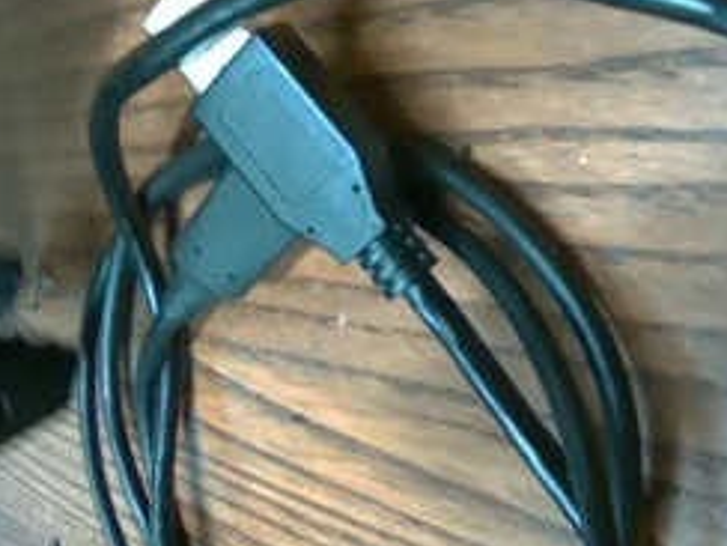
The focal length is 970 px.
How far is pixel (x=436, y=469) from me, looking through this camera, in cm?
around 14.7 centimetres

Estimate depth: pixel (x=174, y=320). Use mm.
around 160 millimetres

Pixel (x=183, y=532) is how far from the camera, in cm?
around 19.9 centimetres

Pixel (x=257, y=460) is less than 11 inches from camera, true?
yes

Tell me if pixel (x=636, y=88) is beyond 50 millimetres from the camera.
yes

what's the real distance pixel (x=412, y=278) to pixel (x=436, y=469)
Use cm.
around 3.9 centimetres

